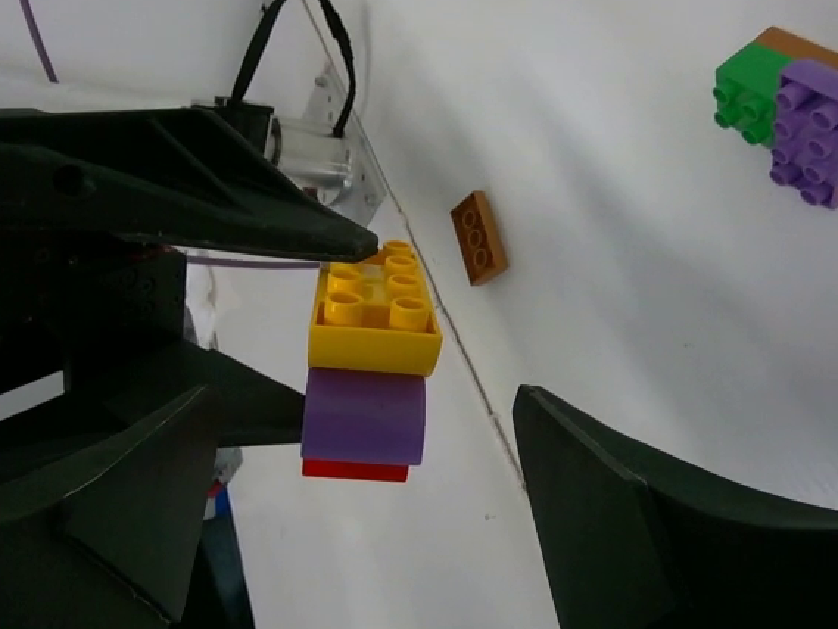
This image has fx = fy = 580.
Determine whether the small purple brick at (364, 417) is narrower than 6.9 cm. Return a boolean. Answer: True
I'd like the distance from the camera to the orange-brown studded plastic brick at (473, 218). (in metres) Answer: About 0.42 m from the camera.
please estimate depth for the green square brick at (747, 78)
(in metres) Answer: Its depth is about 0.24 m.
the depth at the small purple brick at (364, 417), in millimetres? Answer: That's 148 mm.
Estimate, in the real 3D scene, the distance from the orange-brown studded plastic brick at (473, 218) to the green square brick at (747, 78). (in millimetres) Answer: Looks like 206 mm.
